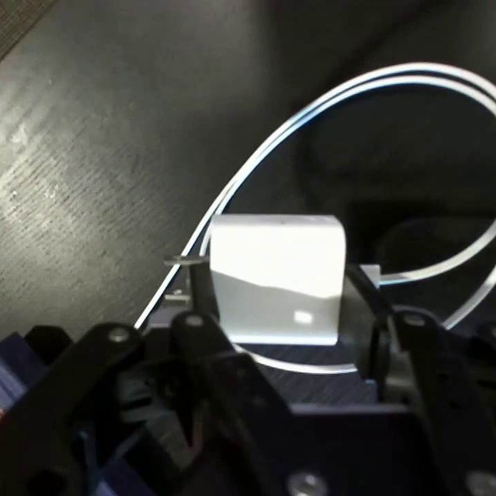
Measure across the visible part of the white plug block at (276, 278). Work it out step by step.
Real size ~ 4.2 cm
Edge pixels: (275, 344), (278, 215)
Apparent size = sqrt((278 - 275)**2 + (344 - 215)**2) = 129 px
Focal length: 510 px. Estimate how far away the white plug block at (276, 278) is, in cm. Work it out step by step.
Distance from the camera = focal length * real size / apparent size = 510 * 4.2 / 129 = 16.6 cm
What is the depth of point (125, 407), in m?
0.116
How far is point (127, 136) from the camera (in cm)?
31.8
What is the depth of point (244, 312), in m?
0.164
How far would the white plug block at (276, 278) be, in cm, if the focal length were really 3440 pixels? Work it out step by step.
Distance from the camera = focal length * real size / apparent size = 3440 * 4.2 / 129 = 112.0 cm
